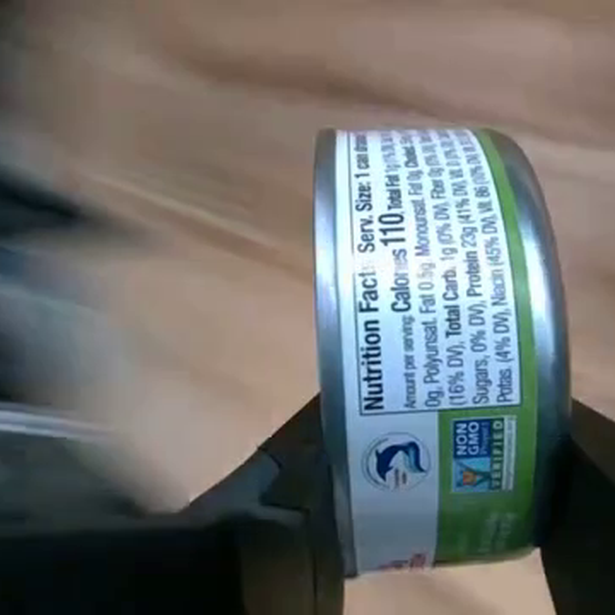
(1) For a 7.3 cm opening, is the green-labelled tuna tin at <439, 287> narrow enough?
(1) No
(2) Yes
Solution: (2) Yes
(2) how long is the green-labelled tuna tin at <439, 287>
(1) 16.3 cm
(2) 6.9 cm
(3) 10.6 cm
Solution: (2) 6.9 cm
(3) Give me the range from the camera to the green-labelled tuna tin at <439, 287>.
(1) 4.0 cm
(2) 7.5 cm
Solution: (2) 7.5 cm
